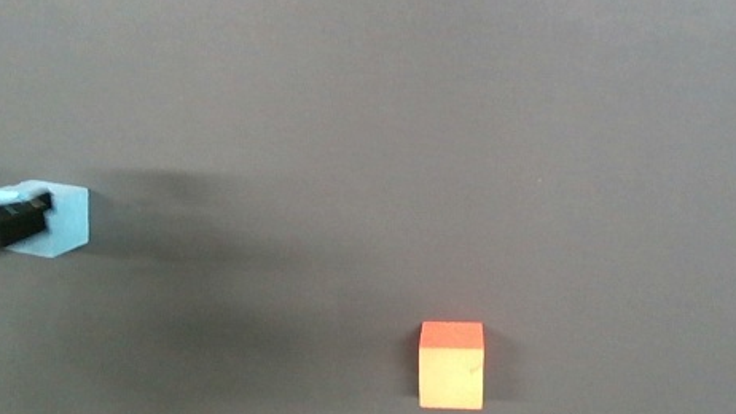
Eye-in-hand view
If a robot correctly reported which side of the orange block at x=450, y=362 the blue block at x=53, y=220 is on, what did it report, left or right?
Answer: left
Would the orange block at x=450, y=362 have to shift right in the image to move horizontally toward the blue block at x=53, y=220?
Answer: no
Reading the picture as a north-up map, is the orange block at x=450, y=362 further south than the blue block at x=53, y=220?
Answer: yes
